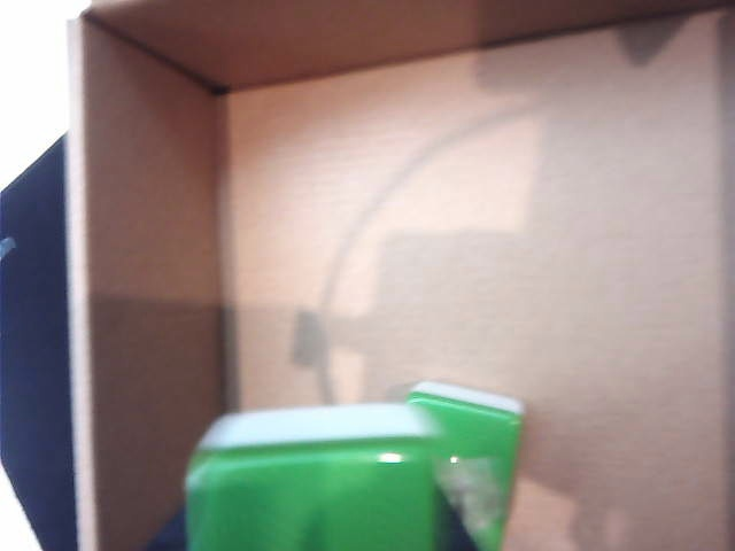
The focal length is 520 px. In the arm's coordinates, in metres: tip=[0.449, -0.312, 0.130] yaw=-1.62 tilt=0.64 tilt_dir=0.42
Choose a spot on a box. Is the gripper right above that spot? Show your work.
Box: pixel (335, 201)
Going straight down, the gripper lands at: (326, 485)
Gap right in the image: about -0.030 m
Gap up in the image: about 0.069 m
Image right, in the arm's axes = (cos(yaw), sin(yaw)) = (cos(-1.62), sin(-1.62)) = (-0.049, -0.999)
Image up, in the arm's axes = (-sin(yaw), cos(yaw)) = (0.999, -0.049)
Move = gap right * image right + gap up * image up = -0.030 * (-0.049, -0.999) + 0.069 * (0.999, -0.049) = (0.070, 0.027) m
Goal = tip + move = (0.449, -0.312) + (0.070, 0.027) = (0.519, -0.285) m
Distance to move = sqrt(0.070^2 + 0.027^2) = 0.075 m
Lined up (within 0.02 m)? 0.075 >= 0.02, so no
